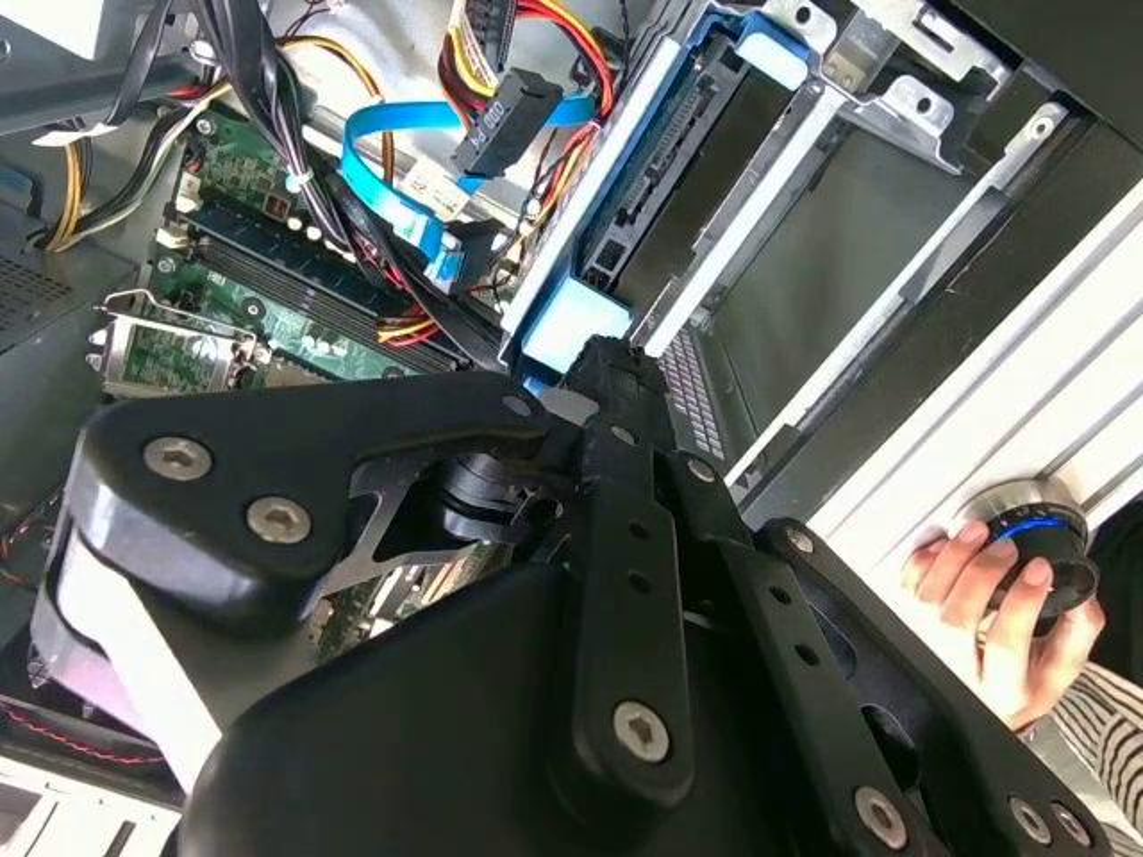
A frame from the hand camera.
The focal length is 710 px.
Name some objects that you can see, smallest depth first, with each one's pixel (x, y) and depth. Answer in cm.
blue ribbon cable: [413, 222]; 15.9 cm
green circuit board: [238, 165]; 31.4 cm
green circuit board: [190, 286]; 34.2 cm
green circuit board: [165, 361]; 36.6 cm

